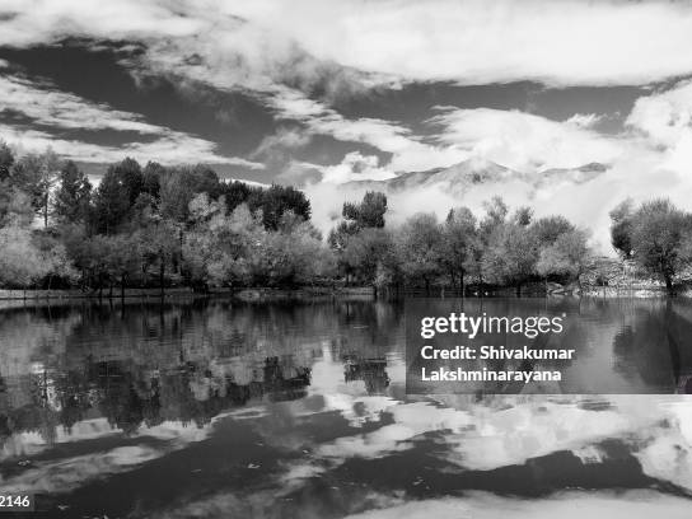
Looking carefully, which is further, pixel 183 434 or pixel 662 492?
pixel 183 434

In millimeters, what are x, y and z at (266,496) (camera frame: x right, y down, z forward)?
(-1216, 3627, 9966)

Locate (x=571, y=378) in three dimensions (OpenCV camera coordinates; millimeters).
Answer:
(7179, 3787, 20896)

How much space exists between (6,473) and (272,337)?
24.0m

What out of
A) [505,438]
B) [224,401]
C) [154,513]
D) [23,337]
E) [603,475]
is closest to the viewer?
[154,513]

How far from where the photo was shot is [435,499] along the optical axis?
32.3 feet

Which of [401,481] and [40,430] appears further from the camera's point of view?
[40,430]

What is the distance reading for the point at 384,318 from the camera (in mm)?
50771

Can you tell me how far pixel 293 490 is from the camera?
1020 cm

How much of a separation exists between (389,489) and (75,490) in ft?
16.2

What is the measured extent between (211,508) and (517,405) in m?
9.20

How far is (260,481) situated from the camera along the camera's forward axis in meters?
10.7

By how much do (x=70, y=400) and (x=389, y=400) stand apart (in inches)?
335

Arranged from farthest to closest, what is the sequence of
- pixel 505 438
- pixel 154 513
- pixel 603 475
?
pixel 505 438
pixel 603 475
pixel 154 513

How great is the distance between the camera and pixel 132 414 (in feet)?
51.0

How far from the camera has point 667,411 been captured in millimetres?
15495

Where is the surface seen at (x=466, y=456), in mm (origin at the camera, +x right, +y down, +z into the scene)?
(2196, 3595, 11981)

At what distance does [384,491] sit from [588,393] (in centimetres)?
1007

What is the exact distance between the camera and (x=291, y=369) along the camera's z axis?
910 inches

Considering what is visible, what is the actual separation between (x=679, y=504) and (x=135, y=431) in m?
10.3

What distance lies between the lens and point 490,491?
10184 millimetres

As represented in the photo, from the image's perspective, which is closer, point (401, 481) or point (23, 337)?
point (401, 481)

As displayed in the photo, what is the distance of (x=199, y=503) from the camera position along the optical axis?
9.69 m
